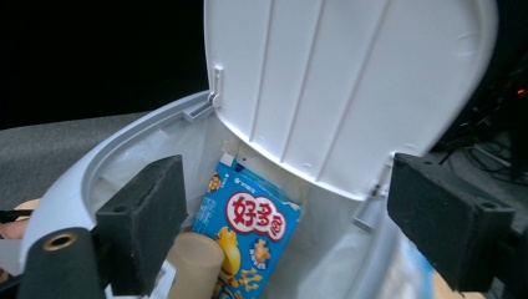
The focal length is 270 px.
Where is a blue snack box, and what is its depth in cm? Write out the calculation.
Location: (252, 243)
Edges: (197, 213), (279, 255)
Size in the image = sqrt((279 - 197)**2 + (255 - 213)**2) = 92 px
True size ~ 9.9 cm
Distance from the camera = focal length * true size / size in the image = 270 * 9.9 / 92 = 29.1 cm
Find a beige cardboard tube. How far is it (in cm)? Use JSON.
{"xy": [196, 267], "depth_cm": 25.6}
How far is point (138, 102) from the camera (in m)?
1.334
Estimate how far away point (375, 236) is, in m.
0.153
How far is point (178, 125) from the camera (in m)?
0.221
